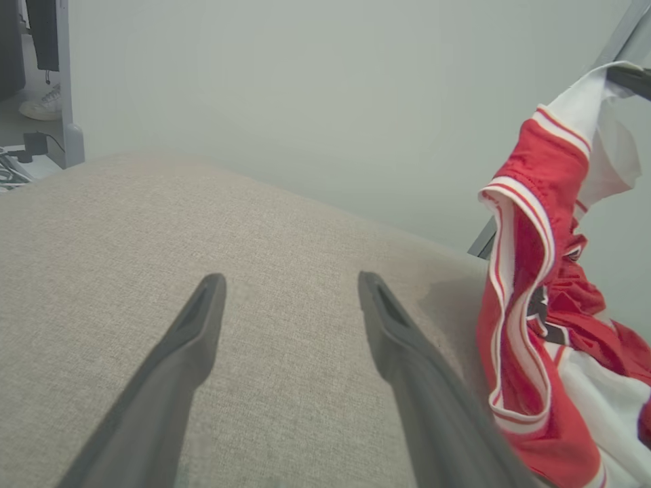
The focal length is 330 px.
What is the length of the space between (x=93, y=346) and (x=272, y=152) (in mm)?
599

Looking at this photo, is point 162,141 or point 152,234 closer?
point 152,234

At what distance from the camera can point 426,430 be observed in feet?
0.206

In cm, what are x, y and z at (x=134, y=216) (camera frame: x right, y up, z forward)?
(-17.9, 2.6, 30.1)

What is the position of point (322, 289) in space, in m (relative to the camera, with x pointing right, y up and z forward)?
(-0.003, -0.040, 0.291)

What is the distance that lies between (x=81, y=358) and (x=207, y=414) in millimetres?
81

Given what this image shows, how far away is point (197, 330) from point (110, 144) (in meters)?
0.853

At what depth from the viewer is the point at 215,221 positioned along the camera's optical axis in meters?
0.331

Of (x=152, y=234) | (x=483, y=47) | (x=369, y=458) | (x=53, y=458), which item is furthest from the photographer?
(x=483, y=47)

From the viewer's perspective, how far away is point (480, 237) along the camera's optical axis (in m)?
0.780

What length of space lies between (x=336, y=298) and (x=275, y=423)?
4.83 inches

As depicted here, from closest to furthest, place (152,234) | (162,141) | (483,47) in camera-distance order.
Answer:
(152,234) < (483,47) < (162,141)

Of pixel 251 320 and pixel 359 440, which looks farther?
pixel 251 320

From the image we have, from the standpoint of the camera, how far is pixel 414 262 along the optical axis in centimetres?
39.2

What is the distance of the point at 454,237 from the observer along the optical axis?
783 mm

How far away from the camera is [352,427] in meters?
0.198

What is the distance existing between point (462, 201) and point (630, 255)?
40.0cm

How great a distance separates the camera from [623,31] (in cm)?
58.1

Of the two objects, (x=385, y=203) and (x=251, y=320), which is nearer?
(x=251, y=320)

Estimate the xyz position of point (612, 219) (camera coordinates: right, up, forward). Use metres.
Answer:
(0.601, 0.052, 0.732)

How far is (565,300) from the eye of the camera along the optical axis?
273 millimetres

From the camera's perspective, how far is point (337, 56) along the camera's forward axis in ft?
2.064

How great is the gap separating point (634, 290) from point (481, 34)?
68.3 cm
